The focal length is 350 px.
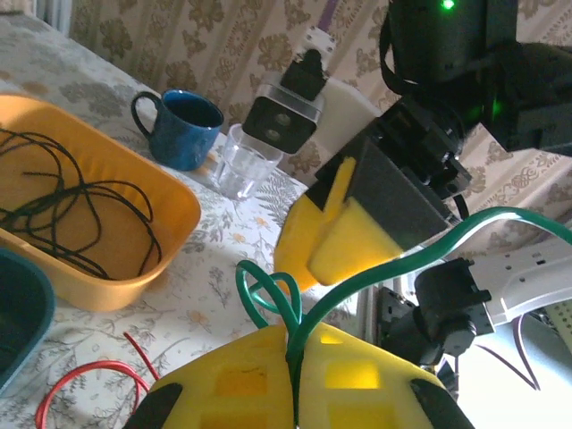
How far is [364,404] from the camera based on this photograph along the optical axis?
5.9cm

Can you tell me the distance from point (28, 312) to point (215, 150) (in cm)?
38.2

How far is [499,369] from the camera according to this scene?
561 mm

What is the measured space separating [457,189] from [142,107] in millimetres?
535

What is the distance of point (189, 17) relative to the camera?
1.980 feet

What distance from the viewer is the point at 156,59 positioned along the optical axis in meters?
0.66

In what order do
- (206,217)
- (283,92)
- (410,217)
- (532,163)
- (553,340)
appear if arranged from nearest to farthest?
1. (410,217)
2. (283,92)
3. (206,217)
4. (532,163)
5. (553,340)

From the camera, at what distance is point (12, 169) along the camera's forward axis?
14.46 inches

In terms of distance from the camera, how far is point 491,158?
2.000ft

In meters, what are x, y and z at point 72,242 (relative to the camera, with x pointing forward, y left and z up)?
(0.345, 0.216, -0.028)

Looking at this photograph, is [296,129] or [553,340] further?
[553,340]

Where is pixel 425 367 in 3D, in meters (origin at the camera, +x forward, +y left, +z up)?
(0.443, -0.175, -0.196)

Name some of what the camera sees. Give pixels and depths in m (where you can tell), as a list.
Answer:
- black cable (79, 206)
- clear glass (240, 161)
- green cable (375, 277)
- glossy blue mug (178, 130): 0.455 m

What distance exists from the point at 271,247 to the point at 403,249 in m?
0.35

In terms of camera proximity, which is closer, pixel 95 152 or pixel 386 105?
pixel 95 152

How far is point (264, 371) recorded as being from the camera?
2.74 inches

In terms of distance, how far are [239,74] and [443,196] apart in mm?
539

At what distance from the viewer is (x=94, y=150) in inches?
15.34
